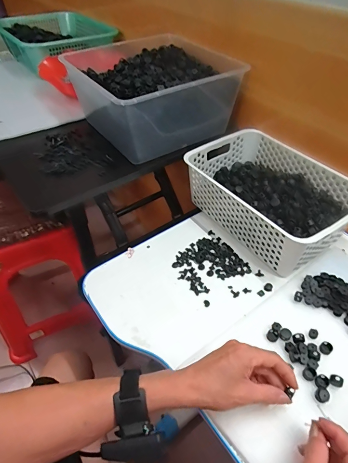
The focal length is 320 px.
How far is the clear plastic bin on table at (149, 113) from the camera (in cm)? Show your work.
Edge pixels: (64, 65), (249, 66)
True span ≈ 40.8 cm
Span in the image = sqrt((249 - 64)^2 + (66 - 65)^2) = 185 px
Distance from the camera = focal length * true span / span in the image = 320 * 40.8 / 185 = 70.6 cm
